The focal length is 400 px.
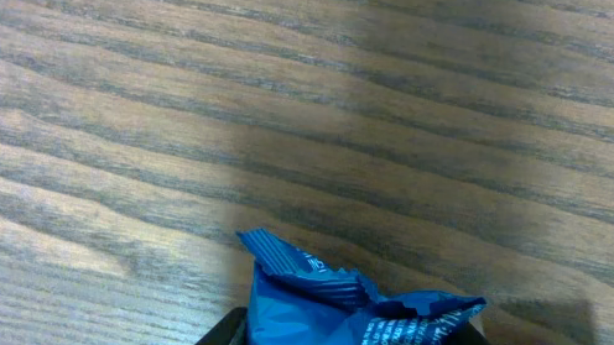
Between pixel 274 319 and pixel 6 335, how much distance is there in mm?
93

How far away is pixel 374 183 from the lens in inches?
4.30

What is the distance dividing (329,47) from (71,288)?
0.10m

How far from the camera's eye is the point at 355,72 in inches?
4.36

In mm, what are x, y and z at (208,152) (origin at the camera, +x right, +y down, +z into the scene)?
(-27, -5, 115)

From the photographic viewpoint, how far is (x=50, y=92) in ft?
0.40

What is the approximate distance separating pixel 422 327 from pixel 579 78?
3.26 inches

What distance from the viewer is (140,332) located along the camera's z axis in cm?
11.7

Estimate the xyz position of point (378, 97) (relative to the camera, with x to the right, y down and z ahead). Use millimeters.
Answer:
(20, -21, 110)

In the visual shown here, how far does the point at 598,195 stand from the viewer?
0.334 ft

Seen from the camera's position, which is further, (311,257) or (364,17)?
(364,17)

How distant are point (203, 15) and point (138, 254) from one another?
0.07 m

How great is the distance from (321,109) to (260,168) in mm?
23

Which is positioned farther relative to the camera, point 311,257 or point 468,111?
point 468,111

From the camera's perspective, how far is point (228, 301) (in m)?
0.11

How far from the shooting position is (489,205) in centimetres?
10.5

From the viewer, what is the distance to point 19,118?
123mm

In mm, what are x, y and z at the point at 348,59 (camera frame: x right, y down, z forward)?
(12, -31, 111)

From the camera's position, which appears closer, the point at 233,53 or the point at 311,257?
the point at 311,257

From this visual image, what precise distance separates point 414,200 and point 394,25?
0.05 m

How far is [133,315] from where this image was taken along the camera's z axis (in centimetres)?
11.7
